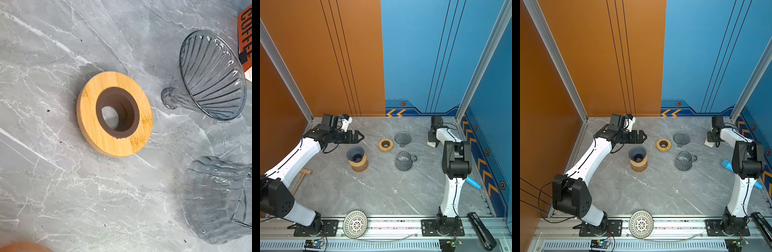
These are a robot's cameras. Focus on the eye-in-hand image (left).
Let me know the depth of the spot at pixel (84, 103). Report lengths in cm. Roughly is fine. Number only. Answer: 31
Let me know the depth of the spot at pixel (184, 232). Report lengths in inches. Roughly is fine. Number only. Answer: 15
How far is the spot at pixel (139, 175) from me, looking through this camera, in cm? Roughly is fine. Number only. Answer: 36
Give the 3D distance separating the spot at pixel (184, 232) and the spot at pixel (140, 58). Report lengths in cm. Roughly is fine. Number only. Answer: 23
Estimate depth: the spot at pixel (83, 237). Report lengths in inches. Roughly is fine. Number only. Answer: 12
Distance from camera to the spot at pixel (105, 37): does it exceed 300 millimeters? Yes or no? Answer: yes
